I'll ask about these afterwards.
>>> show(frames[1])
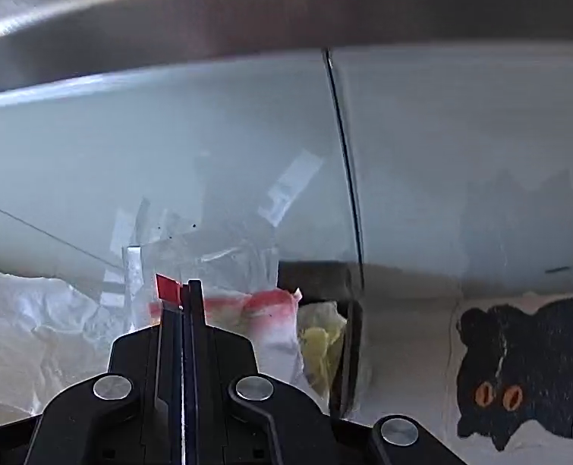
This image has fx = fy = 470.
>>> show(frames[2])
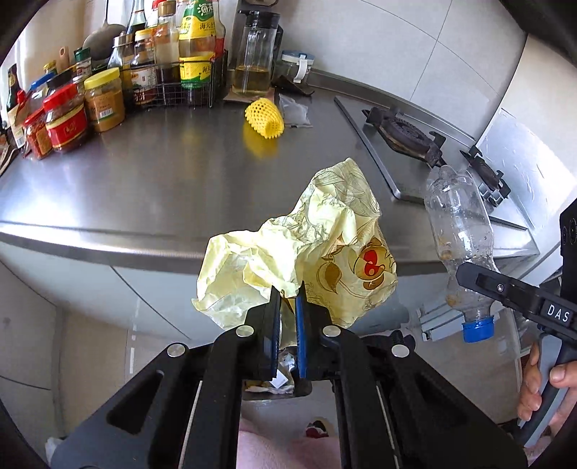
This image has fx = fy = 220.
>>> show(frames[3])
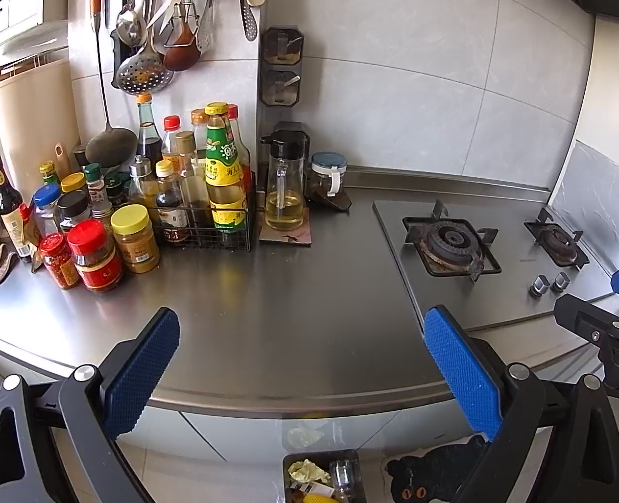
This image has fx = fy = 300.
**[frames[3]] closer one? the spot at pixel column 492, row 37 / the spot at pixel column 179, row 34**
the spot at pixel column 179, row 34

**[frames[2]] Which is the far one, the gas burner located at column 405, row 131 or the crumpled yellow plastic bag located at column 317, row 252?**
The gas burner lies farther out.

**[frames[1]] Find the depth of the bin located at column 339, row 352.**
57.2 cm, roughly.

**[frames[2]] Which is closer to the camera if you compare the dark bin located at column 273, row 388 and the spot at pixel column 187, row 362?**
The spot at pixel column 187, row 362, by the look of it.

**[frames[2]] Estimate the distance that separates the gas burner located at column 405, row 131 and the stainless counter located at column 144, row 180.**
Close to 48.3 cm.

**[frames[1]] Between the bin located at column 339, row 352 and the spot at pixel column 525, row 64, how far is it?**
That's roughly 45.7 cm.

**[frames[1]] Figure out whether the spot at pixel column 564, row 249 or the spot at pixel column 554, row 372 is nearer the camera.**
That's the spot at pixel column 564, row 249.

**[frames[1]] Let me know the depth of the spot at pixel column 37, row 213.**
It's about 45.0 cm away.

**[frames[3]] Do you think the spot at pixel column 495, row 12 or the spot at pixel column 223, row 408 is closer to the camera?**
The spot at pixel column 223, row 408 is nearer.

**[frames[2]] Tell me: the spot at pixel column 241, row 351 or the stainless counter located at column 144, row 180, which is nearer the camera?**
The spot at pixel column 241, row 351, by the look of it.

